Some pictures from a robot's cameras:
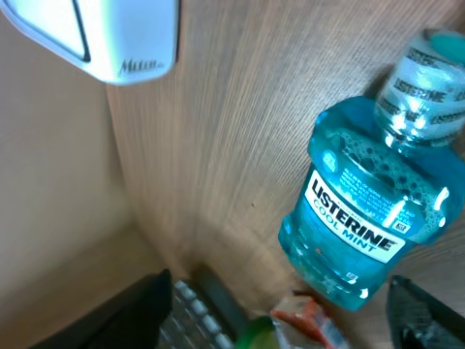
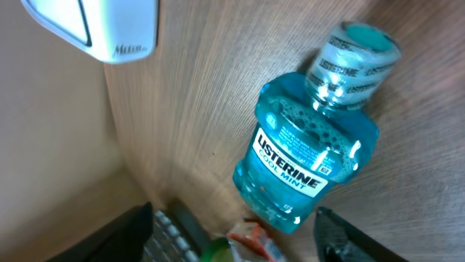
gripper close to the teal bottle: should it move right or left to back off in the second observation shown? Left
